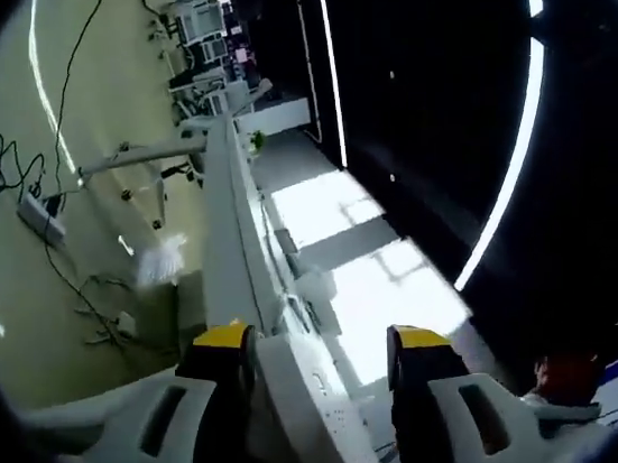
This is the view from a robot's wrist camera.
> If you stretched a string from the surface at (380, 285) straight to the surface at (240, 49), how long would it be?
about 5.69 m
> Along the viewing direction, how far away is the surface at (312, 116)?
about 5.35 m
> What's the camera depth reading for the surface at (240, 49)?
about 4.09 m
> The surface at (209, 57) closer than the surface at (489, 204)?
no
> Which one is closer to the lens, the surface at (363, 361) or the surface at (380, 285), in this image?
the surface at (363, 361)
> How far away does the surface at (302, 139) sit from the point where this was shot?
about 6.06 m
